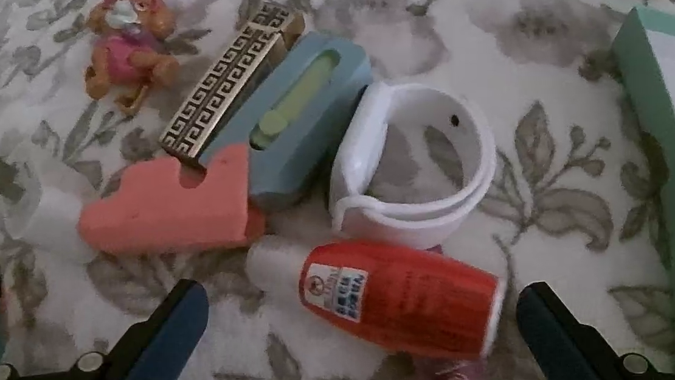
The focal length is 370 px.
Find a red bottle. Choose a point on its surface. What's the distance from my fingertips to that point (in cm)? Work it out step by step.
Where the fingertips would meet: pixel (361, 275), depth ≈ 12.9 cm
Red bottle: pixel (418, 302), depth ≈ 8.5 cm
Forward = object depth − fingertip depth = 8.5 − 12.9 = -4.4 cm
Right of the fingertips ≈ 1.3 cm
Down from the fingertips ≈ -0.5 cm
Distance = √(forward² + right² + down²) = √((-4.4)² + 1.3² + (-0.5)²) = 4.6 cm
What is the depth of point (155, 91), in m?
0.159
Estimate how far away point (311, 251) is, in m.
0.104
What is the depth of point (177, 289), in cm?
9.4
